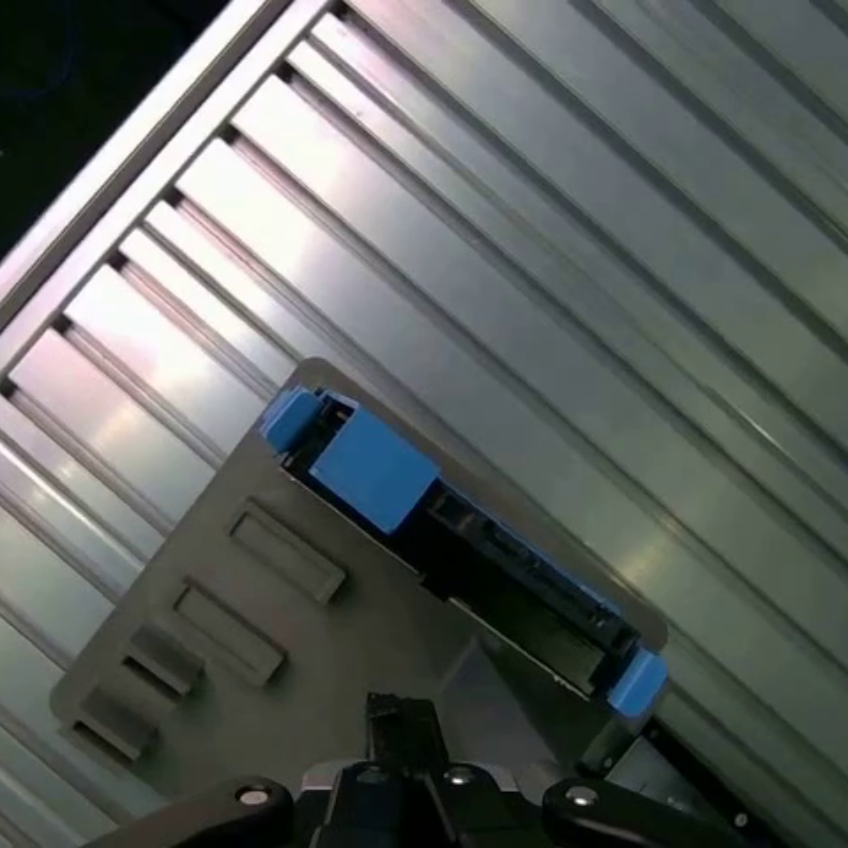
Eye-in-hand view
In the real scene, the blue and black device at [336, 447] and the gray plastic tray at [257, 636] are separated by 17.2cm, point to point.
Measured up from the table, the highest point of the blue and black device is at 16.4cm.
